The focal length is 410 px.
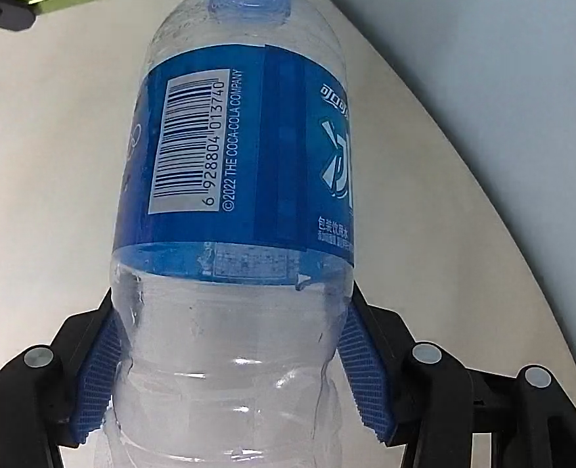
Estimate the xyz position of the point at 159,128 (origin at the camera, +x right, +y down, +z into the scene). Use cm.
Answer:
(-3.0, -2.4, 8.8)

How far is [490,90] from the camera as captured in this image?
18.3 centimetres

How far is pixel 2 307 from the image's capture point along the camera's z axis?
0.15m

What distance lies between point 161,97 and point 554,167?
7.34 inches

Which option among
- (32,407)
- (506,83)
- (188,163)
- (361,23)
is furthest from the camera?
(361,23)

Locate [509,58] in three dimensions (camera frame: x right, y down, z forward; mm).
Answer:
(111, -79, 161)

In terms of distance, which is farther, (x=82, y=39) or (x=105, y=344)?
(x=82, y=39)

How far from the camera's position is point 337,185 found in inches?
3.75

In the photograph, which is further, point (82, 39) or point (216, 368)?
point (82, 39)

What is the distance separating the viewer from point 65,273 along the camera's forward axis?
158mm

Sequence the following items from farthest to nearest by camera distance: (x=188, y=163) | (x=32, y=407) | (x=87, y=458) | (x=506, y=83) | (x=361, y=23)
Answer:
1. (x=361, y=23)
2. (x=506, y=83)
3. (x=87, y=458)
4. (x=188, y=163)
5. (x=32, y=407)

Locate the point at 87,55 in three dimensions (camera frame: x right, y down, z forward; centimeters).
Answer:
(-10.8, -9.6, 18.4)

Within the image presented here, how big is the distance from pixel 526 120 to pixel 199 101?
0.553 ft

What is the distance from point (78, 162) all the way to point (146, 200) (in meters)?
0.11

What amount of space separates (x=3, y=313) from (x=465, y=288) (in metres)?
0.22

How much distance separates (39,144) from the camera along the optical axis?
0.17 meters

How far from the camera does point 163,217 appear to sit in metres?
0.08

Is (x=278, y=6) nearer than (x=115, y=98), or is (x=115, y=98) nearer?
(x=278, y=6)

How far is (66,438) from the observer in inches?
2.56

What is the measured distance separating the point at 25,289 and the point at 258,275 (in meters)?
0.13

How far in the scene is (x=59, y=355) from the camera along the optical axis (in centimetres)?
7.9

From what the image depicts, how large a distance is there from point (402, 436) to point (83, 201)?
159 mm

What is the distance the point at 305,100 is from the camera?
91mm
